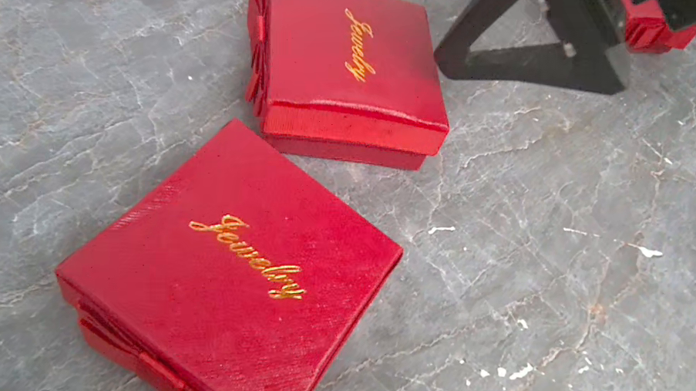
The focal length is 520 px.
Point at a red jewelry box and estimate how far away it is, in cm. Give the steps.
Location: (223, 290)
Endpoints: (149, 382), (309, 177)
Size in the image = √((309 − 149)² + (382 − 177)²) = 260 px
True size ≈ 8.7 cm
Distance = focal length × true size / size in the image = 520 × 8.7 / 260 = 17.4 cm
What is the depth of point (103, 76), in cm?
23.8
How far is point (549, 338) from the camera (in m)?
0.251
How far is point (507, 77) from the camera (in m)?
0.224
